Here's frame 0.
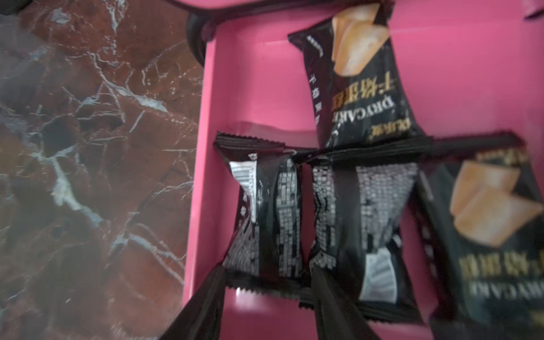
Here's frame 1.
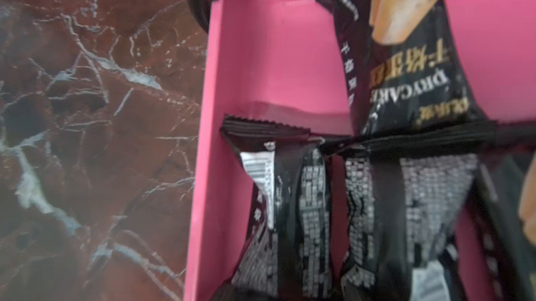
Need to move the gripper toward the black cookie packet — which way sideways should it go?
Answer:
right
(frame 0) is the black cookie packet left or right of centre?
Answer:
right
